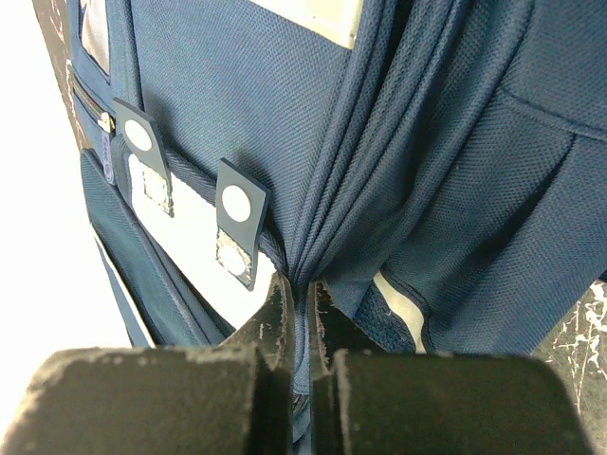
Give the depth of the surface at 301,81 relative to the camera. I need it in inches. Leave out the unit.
4
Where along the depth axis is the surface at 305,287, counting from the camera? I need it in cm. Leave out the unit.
13
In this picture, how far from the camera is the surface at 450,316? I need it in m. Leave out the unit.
0.14
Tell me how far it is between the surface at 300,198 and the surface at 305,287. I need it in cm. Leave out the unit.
3
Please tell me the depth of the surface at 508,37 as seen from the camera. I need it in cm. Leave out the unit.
9
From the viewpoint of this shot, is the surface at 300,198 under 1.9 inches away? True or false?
false
